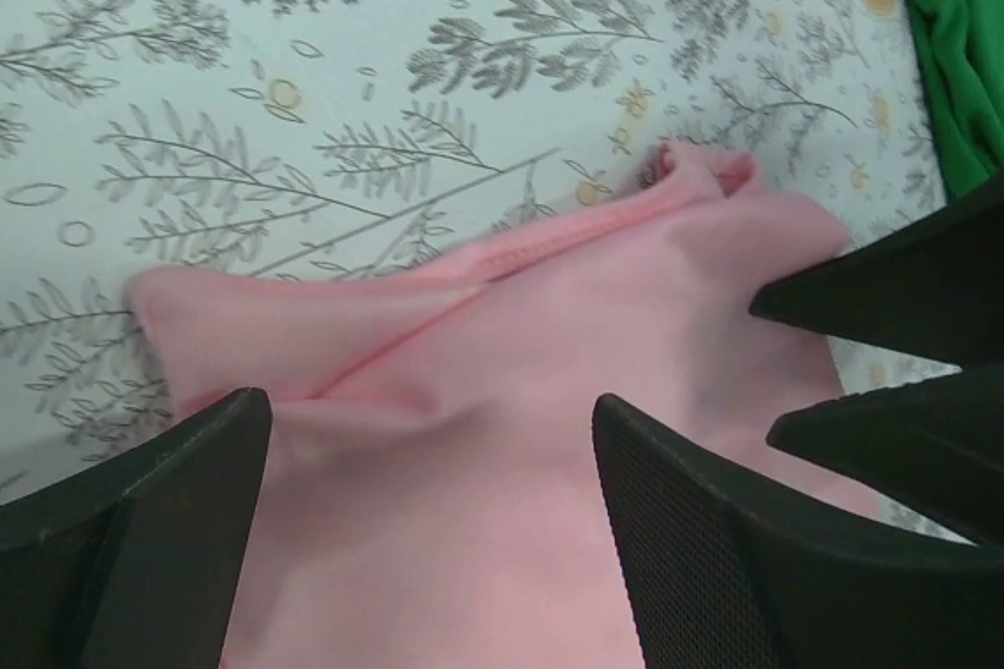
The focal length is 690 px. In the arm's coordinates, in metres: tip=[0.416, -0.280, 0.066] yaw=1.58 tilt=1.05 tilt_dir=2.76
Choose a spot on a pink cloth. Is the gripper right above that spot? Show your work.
Pink cloth: at (432, 592)
Going straight down, the gripper lands at: (360, 401)
Gap right in the image ≈ 0.023 m
Gap up in the image ≈ -0.052 m
Image right, in the arm's axes = (cos(yaw), sin(yaw)) = (cos(1.58), sin(1.58)) = (-0.009, 1.000)
Image up, in the arm's axes = (-sin(yaw), cos(yaw)) = (-1.000, -0.009)
Move = gap right × image right + gap up × image up = 0.023 × (-0.009, 1.000) + (-0.052) × (-1.000, -0.009) = (0.052, 0.023) m
Goal = tip + move = (0.416, -0.280) + (0.052, 0.023) = (0.468, -0.257) m
Distance to move = √(0.052² + 0.023²) = 0.057 m
Lined up (within 0.02 m)? 0.057 ≥ 0.02, so no
